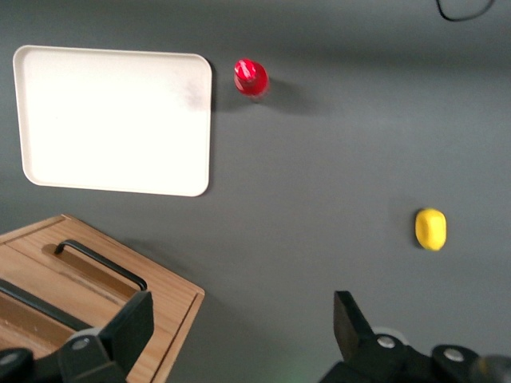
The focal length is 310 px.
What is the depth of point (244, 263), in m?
0.644
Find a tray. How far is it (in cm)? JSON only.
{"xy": [114, 120], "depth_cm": 59.8}
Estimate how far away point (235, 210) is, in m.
0.623
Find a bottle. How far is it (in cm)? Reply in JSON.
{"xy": [251, 76], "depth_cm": 40.0}
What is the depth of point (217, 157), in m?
0.604
